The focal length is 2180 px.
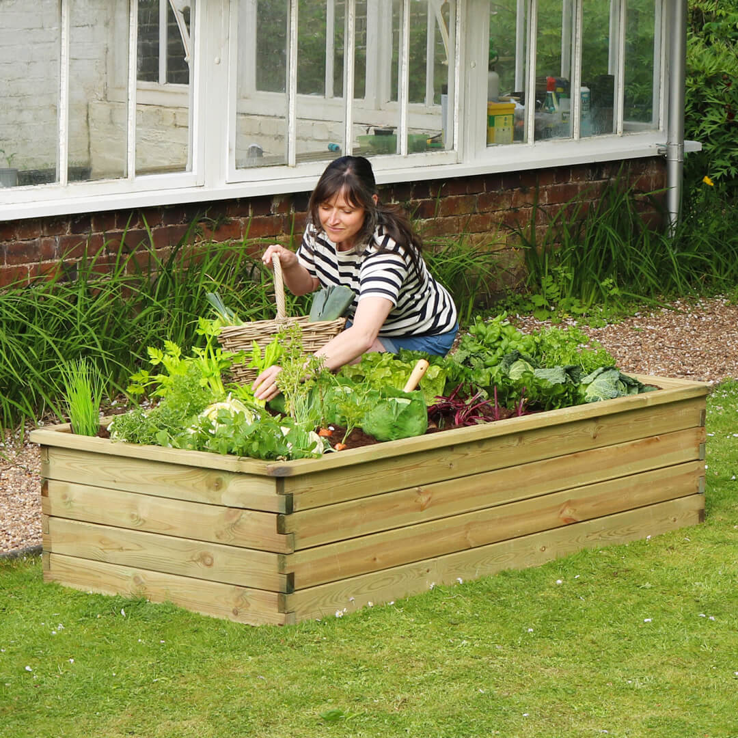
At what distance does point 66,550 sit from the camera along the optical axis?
7.20 metres

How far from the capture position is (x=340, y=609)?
680 centimetres

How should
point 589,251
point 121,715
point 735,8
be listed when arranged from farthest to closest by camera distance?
point 735,8
point 589,251
point 121,715

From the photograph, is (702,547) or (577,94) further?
(577,94)

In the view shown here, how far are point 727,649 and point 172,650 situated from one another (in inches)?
64.2

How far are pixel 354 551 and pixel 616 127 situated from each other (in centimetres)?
994

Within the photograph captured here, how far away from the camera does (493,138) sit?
48.6 feet

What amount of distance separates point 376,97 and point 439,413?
621cm

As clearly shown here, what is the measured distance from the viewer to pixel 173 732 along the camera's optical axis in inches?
219

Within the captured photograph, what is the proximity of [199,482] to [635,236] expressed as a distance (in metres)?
9.88

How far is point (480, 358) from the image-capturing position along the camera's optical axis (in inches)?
328

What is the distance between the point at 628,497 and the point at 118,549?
205 cm

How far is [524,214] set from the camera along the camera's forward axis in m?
15.2

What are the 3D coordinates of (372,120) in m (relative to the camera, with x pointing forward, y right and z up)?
(13.61, 0.02, 1.55)

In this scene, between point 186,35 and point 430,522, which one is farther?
point 186,35

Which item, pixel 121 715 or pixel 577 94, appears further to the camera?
pixel 577 94

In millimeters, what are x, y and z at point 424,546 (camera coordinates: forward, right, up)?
(7082, 179, -576)

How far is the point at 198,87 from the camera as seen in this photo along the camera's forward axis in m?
12.0

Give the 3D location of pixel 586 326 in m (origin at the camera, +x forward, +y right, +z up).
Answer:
(14.38, 1.43, 0.28)

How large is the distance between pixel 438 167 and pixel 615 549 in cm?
652

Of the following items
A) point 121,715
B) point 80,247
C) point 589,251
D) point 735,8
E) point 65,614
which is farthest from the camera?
point 735,8

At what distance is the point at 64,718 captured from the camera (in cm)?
570

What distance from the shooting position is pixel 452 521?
7.18 meters
